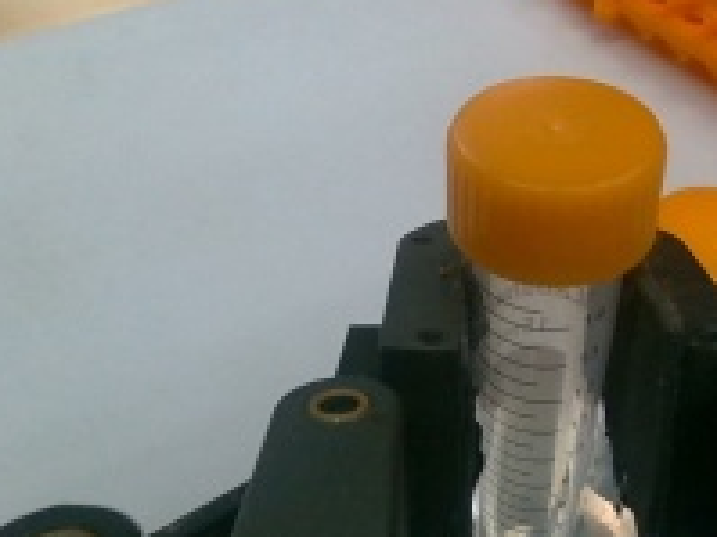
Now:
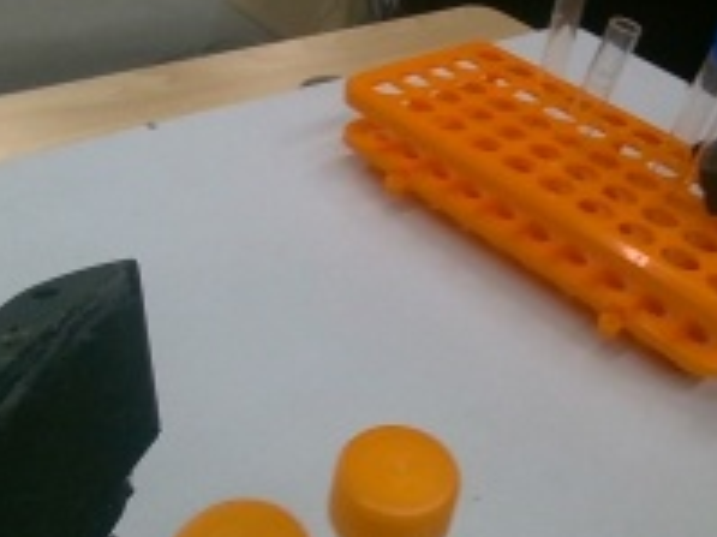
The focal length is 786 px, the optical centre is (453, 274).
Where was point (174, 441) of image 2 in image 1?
[387, 263]
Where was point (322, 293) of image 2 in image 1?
hidden
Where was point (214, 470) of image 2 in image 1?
hidden
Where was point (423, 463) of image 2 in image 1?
out of view
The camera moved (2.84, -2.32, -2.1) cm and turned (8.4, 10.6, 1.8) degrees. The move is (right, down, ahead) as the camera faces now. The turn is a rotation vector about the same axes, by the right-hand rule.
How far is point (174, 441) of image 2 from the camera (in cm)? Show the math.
Same point in image 1: (387, 263)
Lens distortion: small
With the camera's turn undone = (387, 263) rotated by (-8.4, -10.6, -1.8) degrees = (236, 385)
Disparity in x = 236 − 174 = 62 px
Pixels from centre = 236 − 453 = -217 px
Depth = (focal length × move right − pixels from centre × move ahead) / disparity = (786 × 2.84 − (-217) × (-2.1)) / 62 = (2232.24 − 455.7) / 62 = 1776.54 / 62 = 28.7 cm
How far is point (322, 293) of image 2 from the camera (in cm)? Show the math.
Same point in image 1: hidden, so can't triangulate
Depth ≈ 35.3 cm
